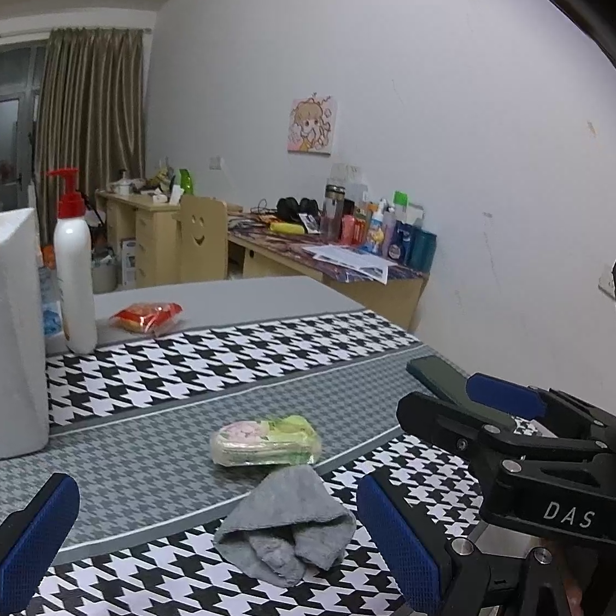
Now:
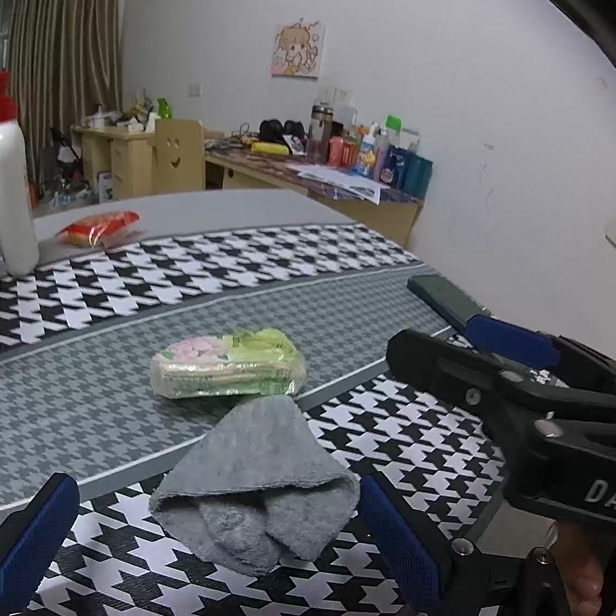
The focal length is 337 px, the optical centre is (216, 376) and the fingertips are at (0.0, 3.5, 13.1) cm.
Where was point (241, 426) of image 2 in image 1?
[277, 485]
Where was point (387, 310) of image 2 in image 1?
[388, 392]
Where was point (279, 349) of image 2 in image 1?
[303, 432]
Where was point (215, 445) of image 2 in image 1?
[259, 497]
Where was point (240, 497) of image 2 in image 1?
[279, 530]
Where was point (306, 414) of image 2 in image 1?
[321, 478]
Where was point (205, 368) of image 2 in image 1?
[252, 445]
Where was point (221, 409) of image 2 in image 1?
[259, 474]
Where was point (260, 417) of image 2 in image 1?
[290, 479]
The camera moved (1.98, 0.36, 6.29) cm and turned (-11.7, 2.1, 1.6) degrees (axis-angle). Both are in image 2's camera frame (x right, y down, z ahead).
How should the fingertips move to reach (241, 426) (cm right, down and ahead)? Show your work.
In image 1: (277, 485)
Lens distortion: too large to triangulate
Depth ≈ 13.3 cm
Right of the camera = (x − centre x) × depth / focal length = (241 − 216) × 13.3 / 337 = 1.0 cm
Down from the camera = (y − centre y) × depth / focal length = (426 − 376) × 13.3 / 337 = 2.0 cm
From the fingertips = (right, down, depth) − fingertips = (1.0, 2.0, 13.3) − (0.0, 3.5, 13.1) = (1.0, -1.5, 0.2) cm
Between the fingers? maybe
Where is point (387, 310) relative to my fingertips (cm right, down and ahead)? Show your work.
In image 1: (388, 392)
Lens distortion: significant, but it mostly cancels in the depth
Without the rotation = (388, 392) rotated by (11.7, -2.1, -1.6) degrees = (374, 318)
Parallax in x = 374 − 387 = -13 px
Pixels from centre = 374 − 216 = 158 px
Depth = (focal length × move right − pixels from centre × move ahead) / parallax = (337 × 1.98 − 158 × 6.29) / (-13) = (667.26 − 993.82) / (-13) = -326.56 / (-13) = 25.1 cm
Right of the camera ≈ 14.2 cm
Down from the camera ≈ -5.5 cm
From the fingertips = (right, down, depth) − fingertips = (14.2, -5.5, 25.1) − (0.0, 3.5, 13.1) = (14.2, -9.0, 12.0) cm
Between the fingers? no
